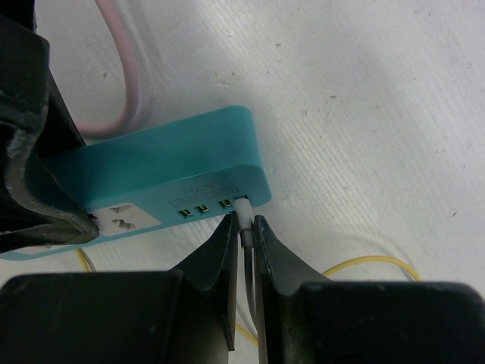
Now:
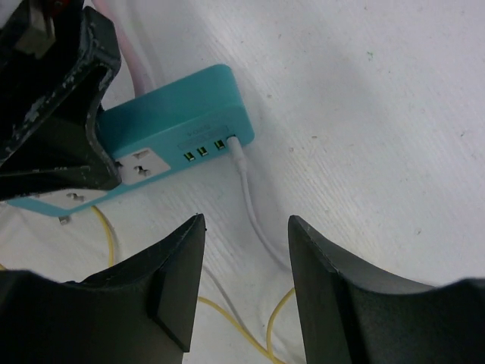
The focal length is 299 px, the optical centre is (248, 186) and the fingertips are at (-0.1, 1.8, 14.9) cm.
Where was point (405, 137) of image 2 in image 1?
[445, 98]
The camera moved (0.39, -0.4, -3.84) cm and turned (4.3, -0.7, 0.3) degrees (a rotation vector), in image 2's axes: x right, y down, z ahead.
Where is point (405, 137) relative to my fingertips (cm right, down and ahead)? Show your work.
Match in image 1: (445, 98)
Lens distortion: small
Without the rotation = (445, 98) rotated by (-4.3, 0.7, -0.3) degrees = (446, 120)
Shift in x = 446 - 405 = 41 px
Pixels from centre = 446 - 248 = 198 px
Depth = (focal length × move right - pixels from centre × move ahead) / shift = (299 × 0.39 - 198 × (-3.84)) / 41 = (116.61 - (-760.32)) / 41 = 876.93 / 41 = 21.4 cm
Right of the camera ≈ 11.4 cm
Down from the camera ≈ -3.6 cm
From the fingertips = (right, down, depth) - fingertips = (11.4, -3.6, 21.4) - (-0.1, 1.8, 14.9) = (11.5, -5.4, 6.5) cm
Is that point where the fingertips would close? no
